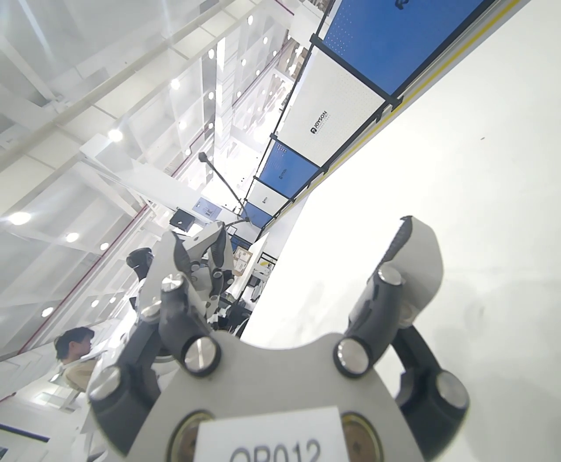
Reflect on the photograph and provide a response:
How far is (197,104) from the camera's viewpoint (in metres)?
4.52

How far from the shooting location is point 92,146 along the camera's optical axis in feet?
10.07

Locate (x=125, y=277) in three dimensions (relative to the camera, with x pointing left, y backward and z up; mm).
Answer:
(4074, -4714, -1461)

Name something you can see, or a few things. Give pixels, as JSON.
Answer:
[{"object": "zip tie", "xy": [221, 180]}]

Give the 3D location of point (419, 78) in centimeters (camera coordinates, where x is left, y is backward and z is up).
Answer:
(-107.3, -167.2, 119.0)

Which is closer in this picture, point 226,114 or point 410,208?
point 410,208

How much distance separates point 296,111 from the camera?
237.4 cm

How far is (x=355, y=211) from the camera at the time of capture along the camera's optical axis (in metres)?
0.36

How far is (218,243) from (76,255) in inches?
228.70

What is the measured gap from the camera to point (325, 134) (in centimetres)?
249.3

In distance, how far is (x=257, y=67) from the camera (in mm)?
5106

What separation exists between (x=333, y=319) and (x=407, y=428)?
231mm

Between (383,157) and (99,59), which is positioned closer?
(383,157)

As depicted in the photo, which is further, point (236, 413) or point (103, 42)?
point (103, 42)

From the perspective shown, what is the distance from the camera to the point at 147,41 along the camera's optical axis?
3.38 metres

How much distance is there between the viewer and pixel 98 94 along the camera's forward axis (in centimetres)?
311.7

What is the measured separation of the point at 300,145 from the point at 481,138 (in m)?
2.71

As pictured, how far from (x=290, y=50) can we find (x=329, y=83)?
13.574 feet
